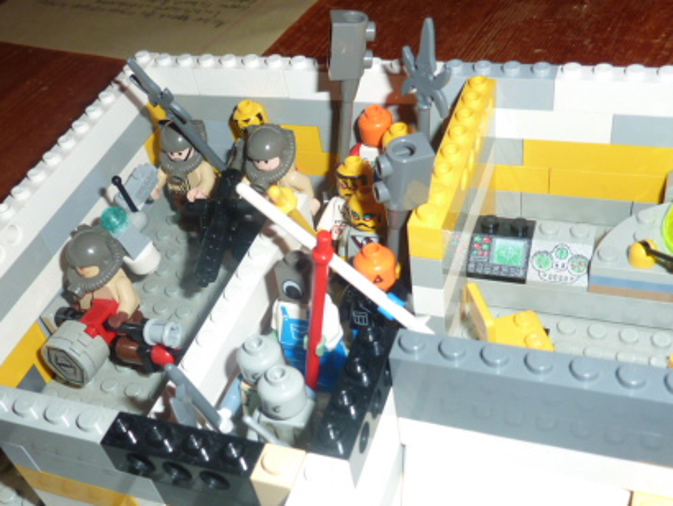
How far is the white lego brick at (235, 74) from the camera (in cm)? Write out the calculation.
Edge pixels: (194, 79), (285, 79)
True size ≈ 2.9 cm
Size in pixels = 285 − 194 = 91 px
Focal length ≈ 760 px
Distance from the camera = focal length × true size / size in pixels = 760 × 2.9 / 91 = 24.2 cm
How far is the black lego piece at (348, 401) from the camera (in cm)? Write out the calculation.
Edge pixels: (385, 324), (329, 457)
True size ≈ 2.8 cm
Size in pixels = √((385 − 329)² + (457 − 324)²) = 144 px
Distance from the camera = focal length × true size / size in pixels = 760 × 2.8 / 144 = 14.8 cm
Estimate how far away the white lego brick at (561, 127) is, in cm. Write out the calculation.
Edge pixels: (493, 122), (611, 128)
True size ≈ 3.4 cm
Size in pixels = √((611 − 493)² + (128 − 122)²) = 118 px
Distance from the camera = focal length × true size / size in pixels = 760 × 3.4 / 118 = 21.9 cm
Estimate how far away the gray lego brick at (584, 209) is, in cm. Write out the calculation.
Edge pixels: (522, 205), (631, 214)
True size ≈ 3.4 cm
Size in pixels = √((631 − 522)² + (214 − 205)²) = 109 px
Distance from the camera = focal length × true size / size in pixels = 760 × 3.4 / 109 = 23.7 cm
